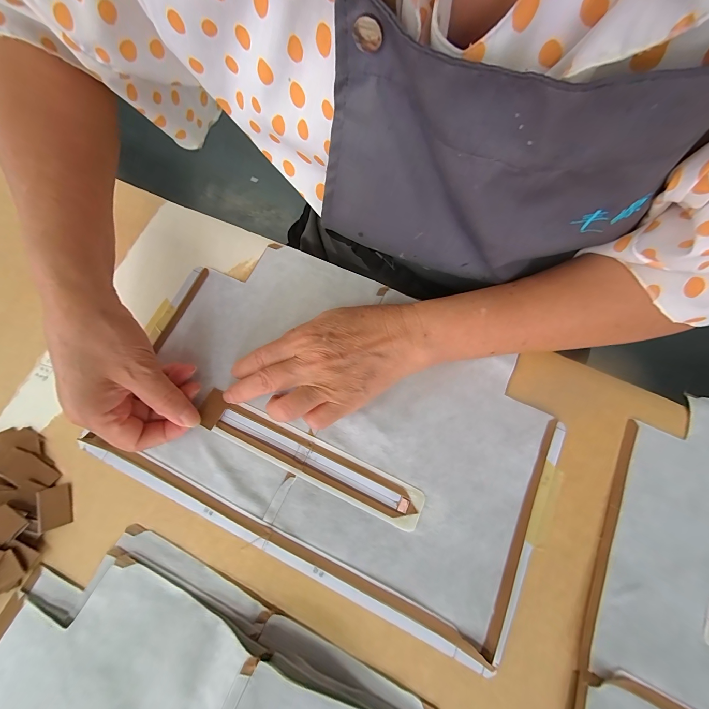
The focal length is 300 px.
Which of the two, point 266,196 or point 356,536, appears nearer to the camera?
point 356,536

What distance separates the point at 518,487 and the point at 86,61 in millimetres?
456

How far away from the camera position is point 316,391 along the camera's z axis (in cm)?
22.9

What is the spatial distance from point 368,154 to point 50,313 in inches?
9.12

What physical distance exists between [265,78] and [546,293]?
237 millimetres

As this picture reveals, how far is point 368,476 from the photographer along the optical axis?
9.90 inches

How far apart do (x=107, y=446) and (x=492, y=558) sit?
12.71 inches

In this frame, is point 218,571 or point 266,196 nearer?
point 218,571

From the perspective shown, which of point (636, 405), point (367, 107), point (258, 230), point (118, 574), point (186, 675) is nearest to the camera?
point (367, 107)

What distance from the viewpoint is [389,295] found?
294 millimetres

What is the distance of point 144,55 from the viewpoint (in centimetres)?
22.1

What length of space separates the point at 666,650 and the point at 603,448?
134mm

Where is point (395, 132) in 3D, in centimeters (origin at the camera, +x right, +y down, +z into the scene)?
(2.4, -13.1, 18.0)

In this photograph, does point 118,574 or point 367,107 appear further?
point 118,574

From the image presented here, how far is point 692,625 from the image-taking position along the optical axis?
215mm

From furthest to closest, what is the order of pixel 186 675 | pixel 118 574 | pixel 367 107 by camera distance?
pixel 118 574 > pixel 186 675 > pixel 367 107

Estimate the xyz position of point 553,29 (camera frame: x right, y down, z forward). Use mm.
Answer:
(82, -133, 125)

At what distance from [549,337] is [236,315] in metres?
0.27

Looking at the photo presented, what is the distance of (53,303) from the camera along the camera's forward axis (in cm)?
20.0

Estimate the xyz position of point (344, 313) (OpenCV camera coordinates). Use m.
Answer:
(-0.008, -0.033, 0.248)

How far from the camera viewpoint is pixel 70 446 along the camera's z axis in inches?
10.27

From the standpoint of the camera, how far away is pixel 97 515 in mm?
246

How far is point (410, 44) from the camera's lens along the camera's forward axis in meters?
0.13
